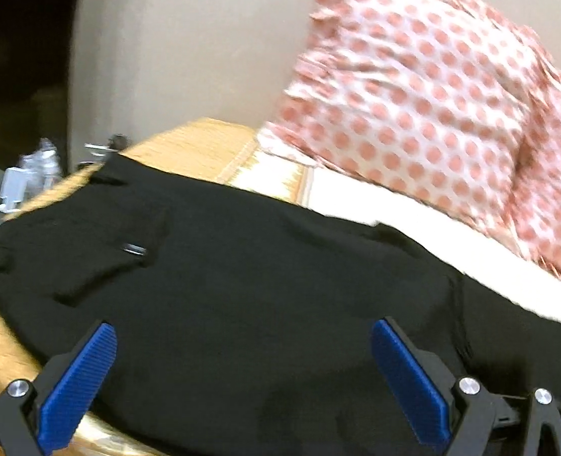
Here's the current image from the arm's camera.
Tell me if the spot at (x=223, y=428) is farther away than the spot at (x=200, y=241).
nope
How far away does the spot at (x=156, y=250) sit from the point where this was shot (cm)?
18.8
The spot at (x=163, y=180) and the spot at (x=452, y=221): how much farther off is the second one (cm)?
18.4
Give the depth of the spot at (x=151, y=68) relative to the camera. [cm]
59.8
